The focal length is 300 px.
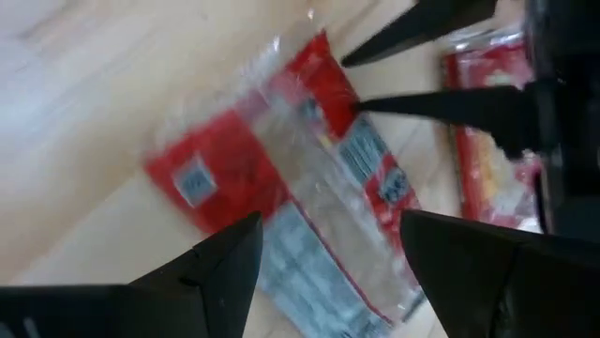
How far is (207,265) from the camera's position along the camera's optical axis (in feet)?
0.227

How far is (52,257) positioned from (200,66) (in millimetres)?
107

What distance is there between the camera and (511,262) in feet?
0.208

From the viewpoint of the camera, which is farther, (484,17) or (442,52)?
(442,52)

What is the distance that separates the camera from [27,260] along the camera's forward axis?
117 millimetres

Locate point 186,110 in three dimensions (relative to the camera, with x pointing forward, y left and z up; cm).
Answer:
(15.2, 5.9, 3.1)

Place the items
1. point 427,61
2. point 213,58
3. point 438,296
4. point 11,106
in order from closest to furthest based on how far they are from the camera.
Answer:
point 438,296 < point 11,106 < point 213,58 < point 427,61

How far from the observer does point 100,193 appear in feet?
0.429

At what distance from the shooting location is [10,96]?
11.4 centimetres

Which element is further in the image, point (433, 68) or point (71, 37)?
point (433, 68)

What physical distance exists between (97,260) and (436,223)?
136 mm

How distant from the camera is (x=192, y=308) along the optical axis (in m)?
0.060

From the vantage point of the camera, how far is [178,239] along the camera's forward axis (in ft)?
0.490

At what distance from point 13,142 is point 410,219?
0.491ft

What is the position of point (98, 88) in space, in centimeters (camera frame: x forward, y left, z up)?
(13.1, 8.9, 3.6)

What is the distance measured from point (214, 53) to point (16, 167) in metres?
0.099

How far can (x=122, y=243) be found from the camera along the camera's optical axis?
135 mm
